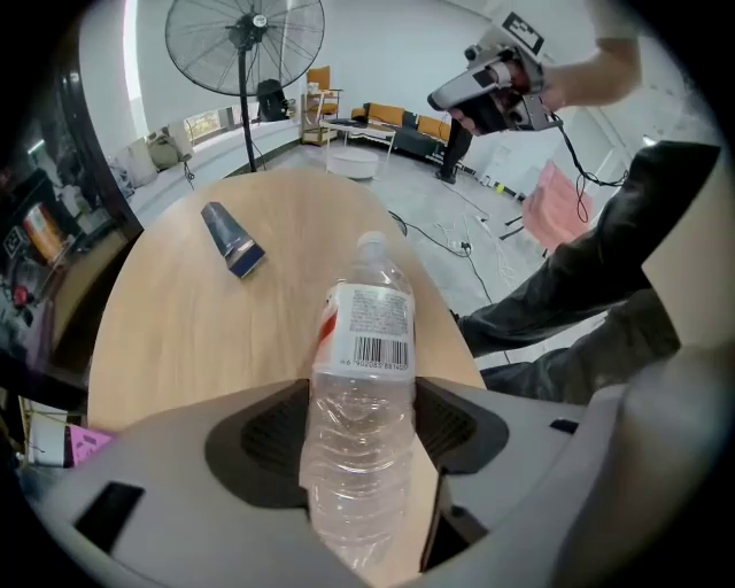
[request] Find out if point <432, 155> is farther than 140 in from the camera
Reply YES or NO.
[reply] NO
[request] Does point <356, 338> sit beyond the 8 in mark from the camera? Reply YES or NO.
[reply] NO
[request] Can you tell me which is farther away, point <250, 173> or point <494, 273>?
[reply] The farther one is point <494, 273>.
